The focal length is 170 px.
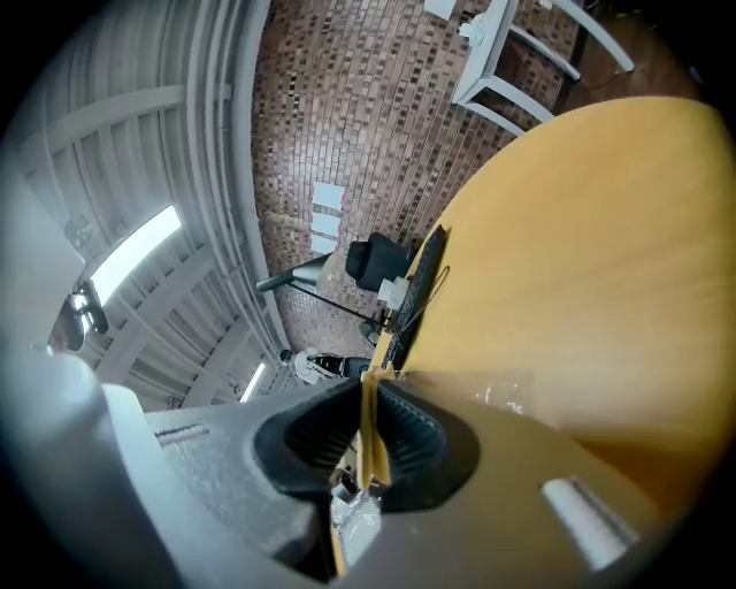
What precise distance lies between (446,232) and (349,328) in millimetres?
2715

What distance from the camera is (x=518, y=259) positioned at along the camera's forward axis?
13.5 centimetres

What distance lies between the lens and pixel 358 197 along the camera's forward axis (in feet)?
4.635

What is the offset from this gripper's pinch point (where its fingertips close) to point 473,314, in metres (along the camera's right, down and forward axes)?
(0.127, -0.029, 0.078)

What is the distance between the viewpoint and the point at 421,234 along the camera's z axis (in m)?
1.511

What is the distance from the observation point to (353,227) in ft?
5.345

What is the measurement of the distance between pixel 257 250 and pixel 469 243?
2.608m

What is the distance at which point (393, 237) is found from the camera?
160.7 cm

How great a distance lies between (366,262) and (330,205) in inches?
26.23

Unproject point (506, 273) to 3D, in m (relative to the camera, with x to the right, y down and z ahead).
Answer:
(0.136, -0.021, 0.147)

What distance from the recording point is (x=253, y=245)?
2.084 meters

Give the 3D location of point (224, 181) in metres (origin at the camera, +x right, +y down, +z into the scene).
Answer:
(-1.438, -1.118, 1.243)

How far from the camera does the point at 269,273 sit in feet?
7.925

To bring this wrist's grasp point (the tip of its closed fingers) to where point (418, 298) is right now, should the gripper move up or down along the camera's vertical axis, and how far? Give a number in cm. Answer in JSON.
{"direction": "up", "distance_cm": 4.3}

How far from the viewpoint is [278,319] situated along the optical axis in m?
3.331

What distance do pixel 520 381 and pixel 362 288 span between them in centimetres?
151.8

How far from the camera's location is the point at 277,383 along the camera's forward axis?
424.2 centimetres

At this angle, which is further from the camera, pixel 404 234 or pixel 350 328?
pixel 350 328

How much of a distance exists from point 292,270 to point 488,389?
60.2cm

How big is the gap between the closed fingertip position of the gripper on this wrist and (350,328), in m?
2.884

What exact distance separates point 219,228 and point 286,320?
2190 millimetres

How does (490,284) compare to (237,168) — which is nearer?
(490,284)

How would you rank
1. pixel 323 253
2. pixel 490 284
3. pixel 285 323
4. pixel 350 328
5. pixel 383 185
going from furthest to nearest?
pixel 285 323
pixel 350 328
pixel 323 253
pixel 383 185
pixel 490 284

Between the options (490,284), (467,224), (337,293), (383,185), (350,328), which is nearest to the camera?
(490,284)

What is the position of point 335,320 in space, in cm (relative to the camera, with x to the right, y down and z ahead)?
(-58.0, 44.3, 285.3)

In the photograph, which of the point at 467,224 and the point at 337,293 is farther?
the point at 337,293

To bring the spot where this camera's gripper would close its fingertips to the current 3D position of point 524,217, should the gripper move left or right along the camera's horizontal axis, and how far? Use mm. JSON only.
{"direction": "right", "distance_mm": 163}
